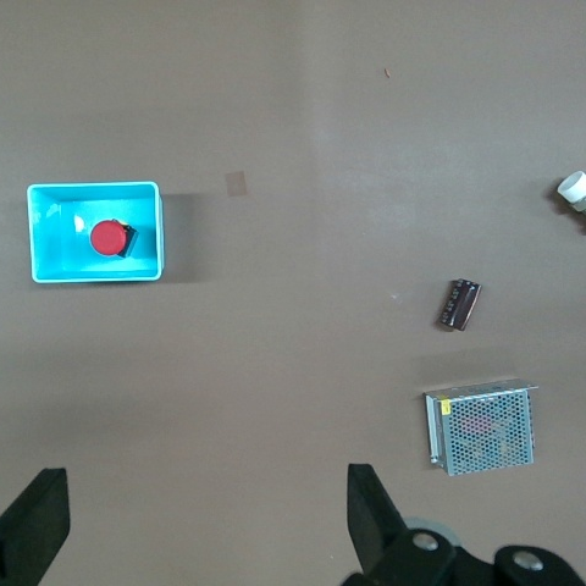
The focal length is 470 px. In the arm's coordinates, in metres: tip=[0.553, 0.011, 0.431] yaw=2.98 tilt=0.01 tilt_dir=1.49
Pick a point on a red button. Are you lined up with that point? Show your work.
Red button: at (109, 236)
Going straight down, the gripper lands at: (232, 313)
Offset right in the image: about -0.131 m
Offset up in the image: about 0.098 m
Image right, in the arm's axes = (cos(yaw), sin(yaw)) = (cos(2.98), sin(2.98)) = (-0.987, 0.161)
Image up, in the arm's axes = (-sin(yaw), cos(yaw)) = (-0.161, -0.987)
Move = offset right * image right + offset up * image up = -0.131 * (-0.987, 0.161) + 0.098 * (-0.161, -0.987) = (0.114, -0.118) m
New position = tip + move = (0.553, 0.011) + (0.114, -0.118) = (0.667, -0.107) m
Length of the move = sqrt(0.114^2 + (-0.118)^2) = 0.164 m
Lined up (within 0.02 m)? 0.164 >= 0.02, so no
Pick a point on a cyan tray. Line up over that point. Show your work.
Cyan tray: at (93, 188)
Going straight down, the gripper lands at: (232, 313)
Offset right in the image: about -0.152 m
Offset up in the image: about 0.153 m
Image right, in the arm's axes = (cos(yaw), sin(yaw)) = (cos(2.98), sin(2.98)) = (-0.987, 0.161)
Image up, in the arm's axes = (-sin(yaw), cos(yaw)) = (-0.161, -0.987)
Move = offset right * image right + offset up * image up = -0.152 * (-0.987, 0.161) + 0.153 * (-0.161, -0.987) = (0.125, -0.175) m
New position = tip + move = (0.553, 0.011) + (0.125, -0.175) = (0.678, -0.164) m
Length of the move = sqrt(0.125^2 + (-0.175)^2) = 0.215 m
Lined up before the move (within 0.02 m)? 0.215 >= 0.02, so no
